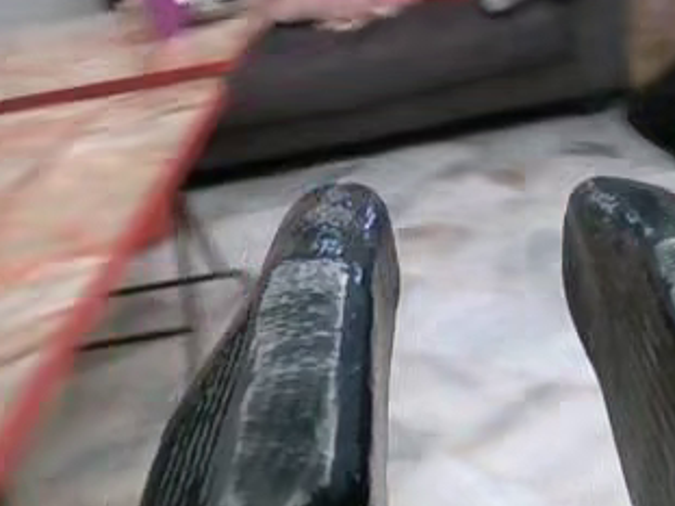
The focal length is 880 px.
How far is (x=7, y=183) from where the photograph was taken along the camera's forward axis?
32.54 inches

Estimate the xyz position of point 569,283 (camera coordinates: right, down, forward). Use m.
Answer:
(0.028, 0.004, 0.105)

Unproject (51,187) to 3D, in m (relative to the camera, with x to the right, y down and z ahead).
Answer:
(-0.255, -0.060, 0.792)

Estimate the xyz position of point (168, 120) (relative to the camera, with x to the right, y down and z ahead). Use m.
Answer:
(-0.180, -0.143, 0.933)

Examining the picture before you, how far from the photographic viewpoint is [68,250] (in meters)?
0.63

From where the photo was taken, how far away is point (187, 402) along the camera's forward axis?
67mm

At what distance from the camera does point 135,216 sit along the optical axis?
0.68 metres

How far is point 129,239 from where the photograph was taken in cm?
64.5

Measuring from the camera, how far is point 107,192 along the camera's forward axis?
2.450 feet

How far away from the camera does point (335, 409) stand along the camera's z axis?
0.06 meters

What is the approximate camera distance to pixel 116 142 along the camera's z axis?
888 millimetres

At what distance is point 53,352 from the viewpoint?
19.46 inches
